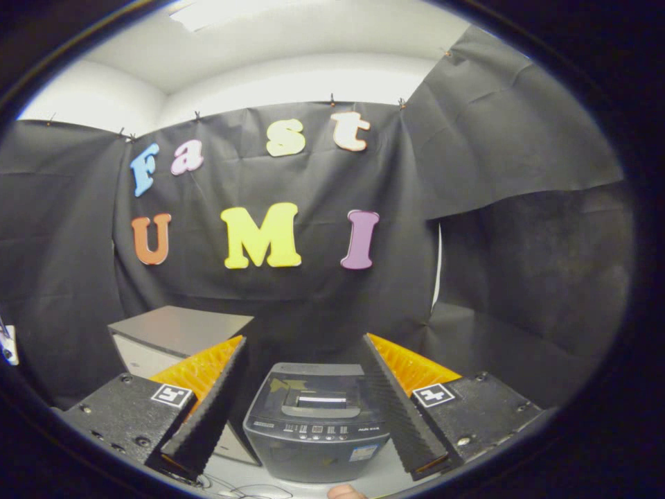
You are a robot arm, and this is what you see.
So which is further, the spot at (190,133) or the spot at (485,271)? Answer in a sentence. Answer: The spot at (190,133) is deeper.
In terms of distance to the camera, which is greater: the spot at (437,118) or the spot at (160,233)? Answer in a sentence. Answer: I think the spot at (160,233).
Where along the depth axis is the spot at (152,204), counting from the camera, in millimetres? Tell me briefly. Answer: Looks like 917 mm.
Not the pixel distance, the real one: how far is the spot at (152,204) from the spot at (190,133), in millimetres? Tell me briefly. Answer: Looks like 518 mm.
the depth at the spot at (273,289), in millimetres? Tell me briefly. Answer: About 954 mm from the camera.
